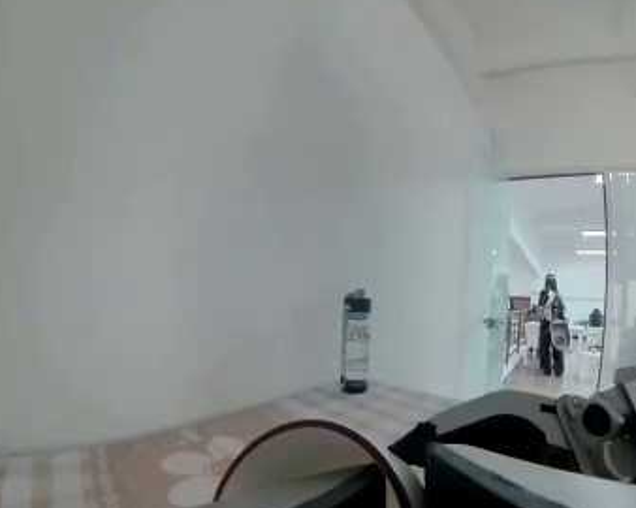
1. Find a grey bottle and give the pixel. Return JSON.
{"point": [354, 341]}
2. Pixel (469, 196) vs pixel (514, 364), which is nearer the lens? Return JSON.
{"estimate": "pixel (469, 196)"}
